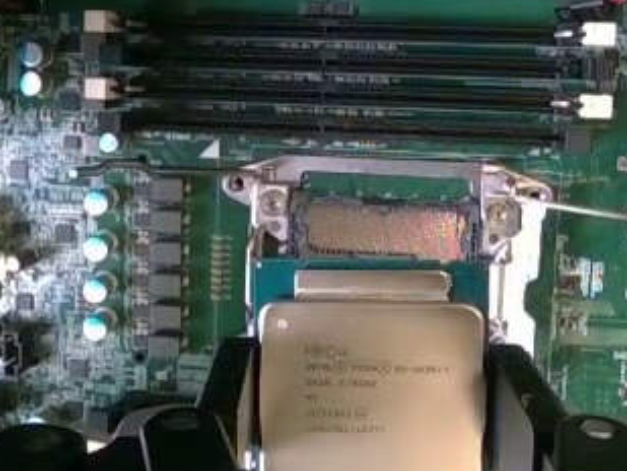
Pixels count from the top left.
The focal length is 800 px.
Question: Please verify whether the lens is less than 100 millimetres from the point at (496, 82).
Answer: No.

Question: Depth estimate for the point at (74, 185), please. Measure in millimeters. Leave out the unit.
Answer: 266

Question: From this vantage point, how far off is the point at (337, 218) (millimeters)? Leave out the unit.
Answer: 252

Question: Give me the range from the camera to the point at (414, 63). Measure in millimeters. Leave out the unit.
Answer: 242

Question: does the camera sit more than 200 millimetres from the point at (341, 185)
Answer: Yes.

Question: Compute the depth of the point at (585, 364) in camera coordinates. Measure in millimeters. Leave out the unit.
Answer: 256

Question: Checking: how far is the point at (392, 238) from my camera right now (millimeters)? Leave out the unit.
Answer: 249

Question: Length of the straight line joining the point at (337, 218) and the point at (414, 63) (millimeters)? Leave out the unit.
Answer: 54

